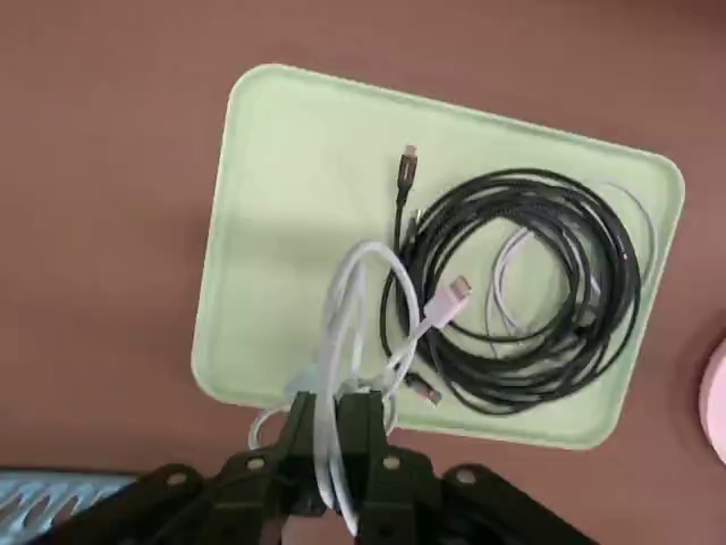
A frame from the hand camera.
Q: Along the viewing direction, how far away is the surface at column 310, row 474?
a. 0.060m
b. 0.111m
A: b
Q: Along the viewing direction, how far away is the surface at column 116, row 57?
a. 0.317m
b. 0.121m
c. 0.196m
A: a
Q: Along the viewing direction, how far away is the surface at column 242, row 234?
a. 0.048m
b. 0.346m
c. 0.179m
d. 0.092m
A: b
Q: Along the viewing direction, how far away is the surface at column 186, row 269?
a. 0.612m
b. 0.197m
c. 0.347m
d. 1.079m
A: c
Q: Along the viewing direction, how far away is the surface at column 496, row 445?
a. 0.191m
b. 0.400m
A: b
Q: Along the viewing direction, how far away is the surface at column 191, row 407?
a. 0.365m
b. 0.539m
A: a
